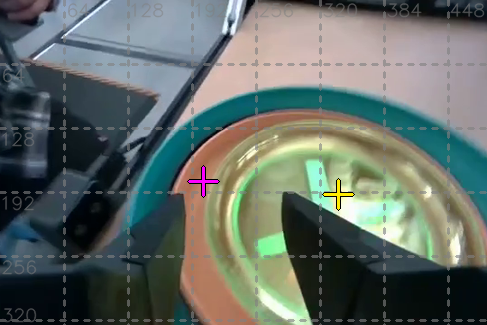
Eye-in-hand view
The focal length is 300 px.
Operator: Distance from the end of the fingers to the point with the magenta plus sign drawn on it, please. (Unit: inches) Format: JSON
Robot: {"value_in": 3.5}
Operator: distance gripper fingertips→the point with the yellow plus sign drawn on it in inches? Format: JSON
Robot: {"value_in": 4.6}
